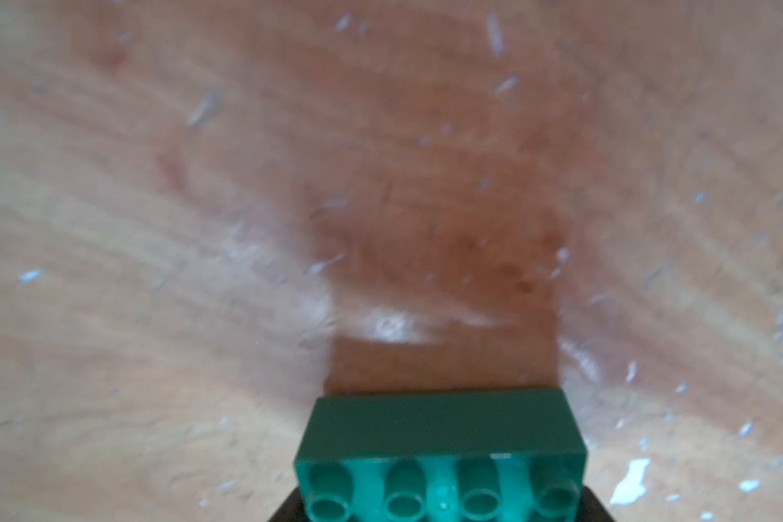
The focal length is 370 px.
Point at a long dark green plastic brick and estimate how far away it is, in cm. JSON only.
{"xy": [423, 473], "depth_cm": 7.9}
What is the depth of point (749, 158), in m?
0.073
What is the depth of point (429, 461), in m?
0.078
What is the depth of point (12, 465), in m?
0.110
